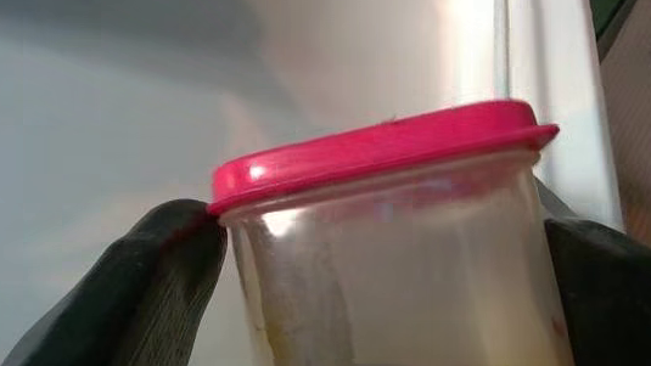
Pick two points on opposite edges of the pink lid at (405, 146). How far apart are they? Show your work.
True size ≈ 5.3 cm
Edge pixels: (213, 185), (535, 121)
Size in the image = sqrt((535 - 213)^2 + (185 - 121)^2) = 328 px
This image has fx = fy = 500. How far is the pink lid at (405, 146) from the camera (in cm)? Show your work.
Distance = focal length * true size / size in the image = 500 * 5.3 / 328 = 8.1 cm
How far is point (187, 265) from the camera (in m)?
0.086
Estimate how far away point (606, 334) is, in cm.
7.5
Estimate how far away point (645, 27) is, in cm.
85.9
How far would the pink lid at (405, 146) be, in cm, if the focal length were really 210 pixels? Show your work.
Distance = focal length * true size / size in the image = 210 * 5.3 / 328 = 3.4 cm
